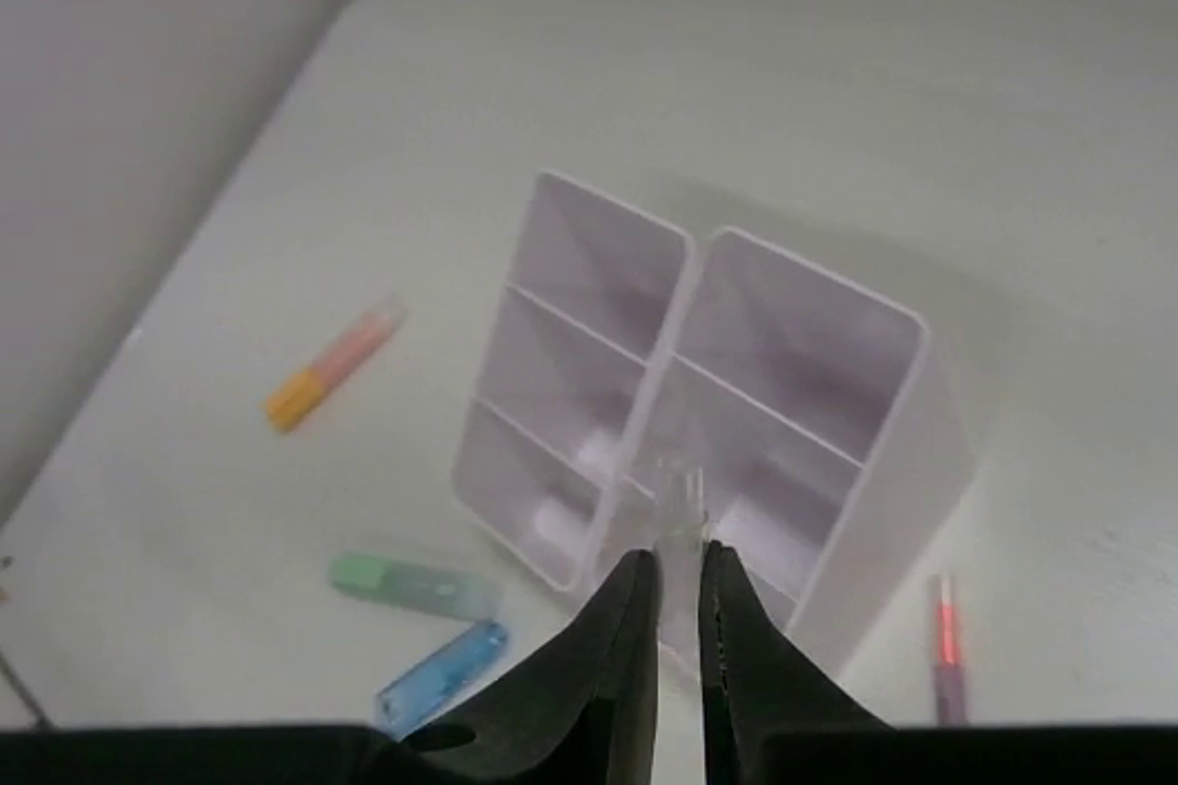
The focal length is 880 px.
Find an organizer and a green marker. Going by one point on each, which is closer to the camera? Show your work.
Organizer: pixel (747, 361), depth ≈ 37.3 cm
Green marker: pixel (456, 594), depth ≈ 46.9 cm
Depths: 37.3 < 46.9
Answer: organizer
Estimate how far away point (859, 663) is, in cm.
38.1
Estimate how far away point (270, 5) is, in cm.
71.4
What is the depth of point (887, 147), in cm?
46.3
